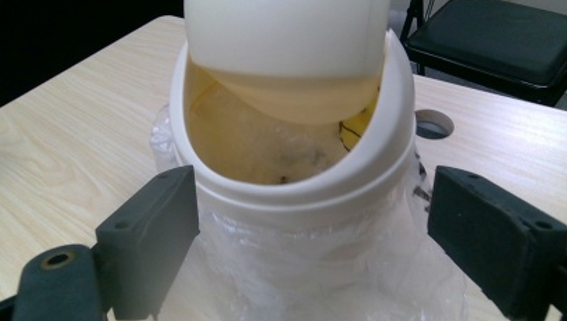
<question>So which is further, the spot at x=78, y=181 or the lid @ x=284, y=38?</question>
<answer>spot at x=78, y=181</answer>
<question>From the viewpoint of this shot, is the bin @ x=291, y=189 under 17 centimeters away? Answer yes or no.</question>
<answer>yes</answer>
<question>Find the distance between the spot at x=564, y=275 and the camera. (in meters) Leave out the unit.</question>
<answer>0.063</answer>
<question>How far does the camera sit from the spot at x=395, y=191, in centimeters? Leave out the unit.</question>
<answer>15.2</answer>
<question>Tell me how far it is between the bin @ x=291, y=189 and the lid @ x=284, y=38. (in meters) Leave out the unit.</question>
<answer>0.060</answer>
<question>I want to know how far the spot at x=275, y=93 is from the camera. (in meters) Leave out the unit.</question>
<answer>0.150</answer>
